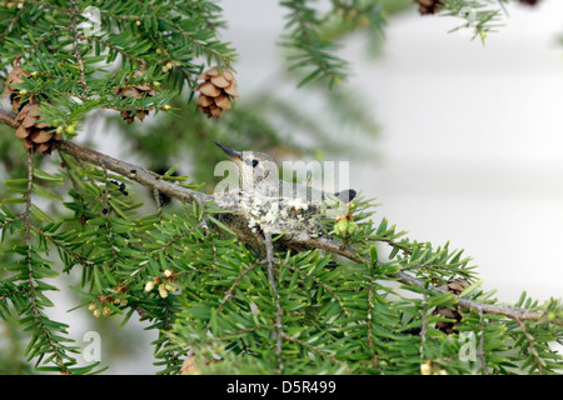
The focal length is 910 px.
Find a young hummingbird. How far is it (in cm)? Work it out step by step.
Location: (270, 181)
Endpoints: (214, 143), (347, 203)
Apparent span = sqrt((347 - 214)**2 + (203 - 143)**2) = 146 px
Actual span ~ 6.6 cm
Distance = focal length * actual span / apparent span = 910 * 6.6 / 146 = 41.1 cm
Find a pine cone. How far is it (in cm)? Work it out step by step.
Location: (448, 311)
Endpoints: (444, 333), (458, 278)
Apparent span = sqrt((458 - 444)**2 + (333 - 278)**2) = 57 px
Actual span ~ 1.9 cm
Distance = focal length * actual span / apparent span = 910 * 1.9 / 57 = 30.3 cm
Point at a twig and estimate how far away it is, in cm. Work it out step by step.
Location: (29, 269)
Endpoints: (29, 149), (61, 371)
Apparent span = sqrt((61 - 29)**2 + (371 - 149)**2) = 224 px
Actual span ~ 7.8 cm
Distance = focal length * actual span / apparent span = 910 * 7.8 / 224 = 31.7 cm
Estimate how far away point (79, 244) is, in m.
0.33
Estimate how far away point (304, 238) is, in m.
0.32
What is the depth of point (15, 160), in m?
0.44
